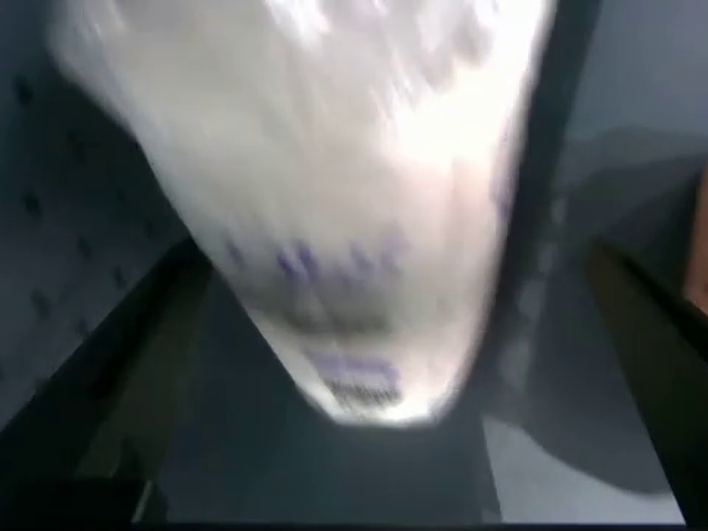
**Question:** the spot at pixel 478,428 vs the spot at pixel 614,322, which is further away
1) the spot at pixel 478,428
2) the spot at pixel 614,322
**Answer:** 1

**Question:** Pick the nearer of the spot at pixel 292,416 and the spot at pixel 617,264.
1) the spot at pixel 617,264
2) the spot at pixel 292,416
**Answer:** 1

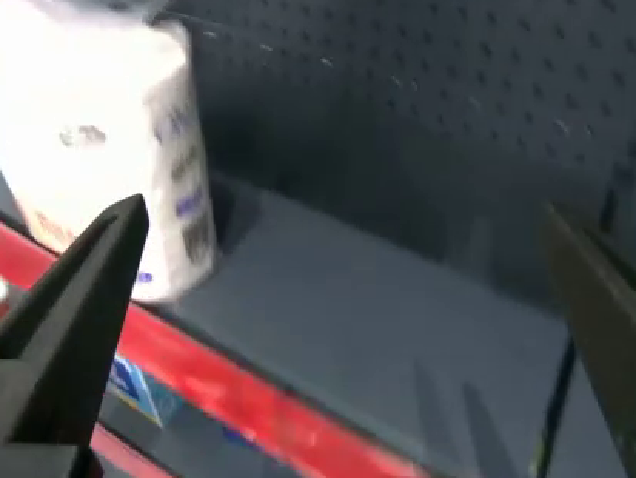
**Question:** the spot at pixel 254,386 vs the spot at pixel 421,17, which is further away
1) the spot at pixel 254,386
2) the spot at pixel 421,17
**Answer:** 2

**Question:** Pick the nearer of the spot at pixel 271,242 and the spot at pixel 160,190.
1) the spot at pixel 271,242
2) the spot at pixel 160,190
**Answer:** 2

